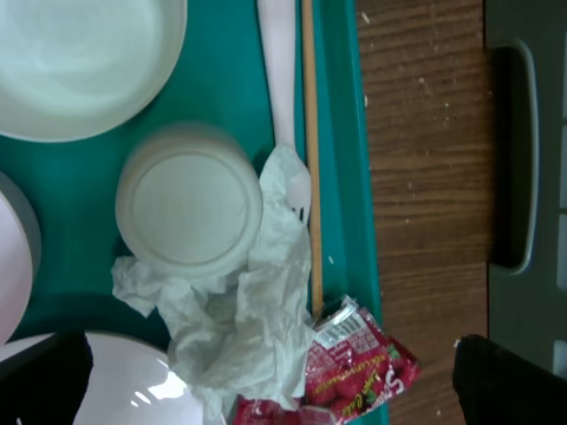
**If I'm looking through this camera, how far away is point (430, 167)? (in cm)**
Approximately 26.6 cm

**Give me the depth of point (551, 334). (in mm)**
Approximately 253 mm

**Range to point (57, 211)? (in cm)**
Approximately 21.3 cm

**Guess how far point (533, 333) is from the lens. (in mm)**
Approximately 267 mm

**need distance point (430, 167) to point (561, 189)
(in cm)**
Approximately 7.6 cm

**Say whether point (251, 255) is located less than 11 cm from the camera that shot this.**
No

